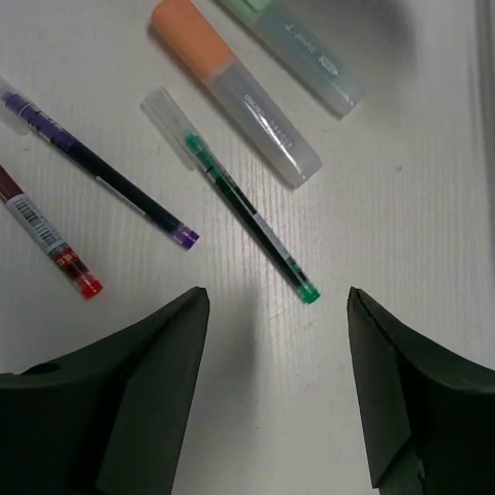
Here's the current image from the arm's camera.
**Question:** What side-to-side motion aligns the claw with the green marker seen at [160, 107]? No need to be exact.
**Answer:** 7 cm to the left

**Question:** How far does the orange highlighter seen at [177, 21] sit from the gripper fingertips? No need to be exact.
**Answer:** 16 cm

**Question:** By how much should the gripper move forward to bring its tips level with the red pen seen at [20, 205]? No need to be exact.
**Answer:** 5 cm

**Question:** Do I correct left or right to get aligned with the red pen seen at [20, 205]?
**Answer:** Left

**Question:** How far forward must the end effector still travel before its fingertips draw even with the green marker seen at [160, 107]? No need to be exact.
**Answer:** 12 cm

